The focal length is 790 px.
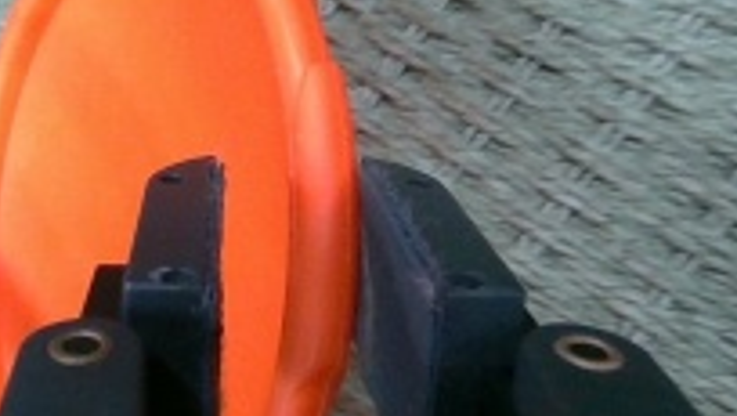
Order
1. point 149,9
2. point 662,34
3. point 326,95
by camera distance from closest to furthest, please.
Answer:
1. point 326,95
2. point 149,9
3. point 662,34

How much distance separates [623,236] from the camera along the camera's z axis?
191mm

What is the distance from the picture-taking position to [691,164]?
192 mm

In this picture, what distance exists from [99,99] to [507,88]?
9.9 cm

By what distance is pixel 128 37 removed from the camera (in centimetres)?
17.9

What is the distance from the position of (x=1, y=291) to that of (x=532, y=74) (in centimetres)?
14.5

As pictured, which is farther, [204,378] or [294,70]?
[294,70]

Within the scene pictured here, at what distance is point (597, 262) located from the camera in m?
0.191

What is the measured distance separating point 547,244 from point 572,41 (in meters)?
0.049

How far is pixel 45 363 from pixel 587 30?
0.535ft

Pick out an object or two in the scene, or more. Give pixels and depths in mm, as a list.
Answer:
- green woven basket [615,1]: 197 mm
- orange plate [149,92]: 177 mm

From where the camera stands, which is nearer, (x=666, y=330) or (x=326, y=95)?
(x=326, y=95)

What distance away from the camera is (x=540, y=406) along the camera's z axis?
0.068 m

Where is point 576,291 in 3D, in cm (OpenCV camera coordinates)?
(4.5, 1.8, 19.1)

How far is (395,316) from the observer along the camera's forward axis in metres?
0.086

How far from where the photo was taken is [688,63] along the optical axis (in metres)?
0.193

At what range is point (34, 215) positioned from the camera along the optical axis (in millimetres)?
193

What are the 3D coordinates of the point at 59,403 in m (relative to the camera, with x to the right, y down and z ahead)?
(-0.024, 0.016, 0.059)
